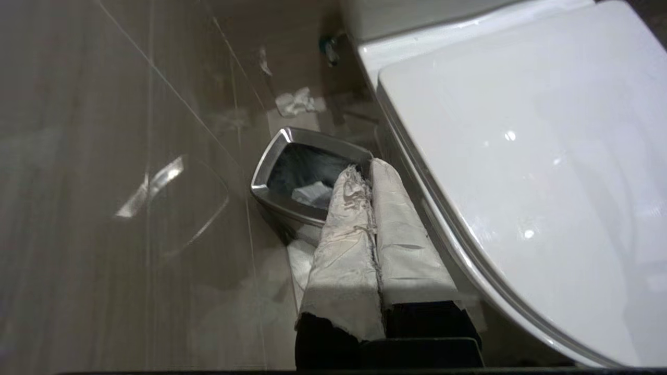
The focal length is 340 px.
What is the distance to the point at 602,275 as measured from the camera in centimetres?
37.2

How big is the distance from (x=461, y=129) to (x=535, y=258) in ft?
0.608

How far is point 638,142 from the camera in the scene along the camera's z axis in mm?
415

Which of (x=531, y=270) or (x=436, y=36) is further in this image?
(x=436, y=36)

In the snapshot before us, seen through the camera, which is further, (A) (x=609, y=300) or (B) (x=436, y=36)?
(B) (x=436, y=36)

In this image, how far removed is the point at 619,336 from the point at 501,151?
0.235 metres

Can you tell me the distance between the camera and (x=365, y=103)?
1.075 m

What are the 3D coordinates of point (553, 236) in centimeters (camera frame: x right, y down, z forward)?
(25.7, 5.1, 39.4)

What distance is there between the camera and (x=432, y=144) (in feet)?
1.498

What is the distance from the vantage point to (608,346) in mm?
351

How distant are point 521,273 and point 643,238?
0.140m

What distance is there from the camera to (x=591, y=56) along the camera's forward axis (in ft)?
1.524

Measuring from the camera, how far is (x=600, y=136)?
42.4 centimetres

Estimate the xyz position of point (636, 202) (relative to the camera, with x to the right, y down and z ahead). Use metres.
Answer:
(0.354, 0.011, 0.392)

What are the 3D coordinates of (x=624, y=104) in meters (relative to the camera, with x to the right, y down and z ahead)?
(0.376, -0.115, 0.435)

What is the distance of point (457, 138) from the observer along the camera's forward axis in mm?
454

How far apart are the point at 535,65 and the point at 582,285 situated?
299 millimetres

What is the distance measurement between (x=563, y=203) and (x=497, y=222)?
0.081 meters

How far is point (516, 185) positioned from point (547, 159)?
2.15 inches

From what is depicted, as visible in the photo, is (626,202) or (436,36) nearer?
(626,202)

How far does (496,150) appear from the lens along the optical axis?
0.440 m
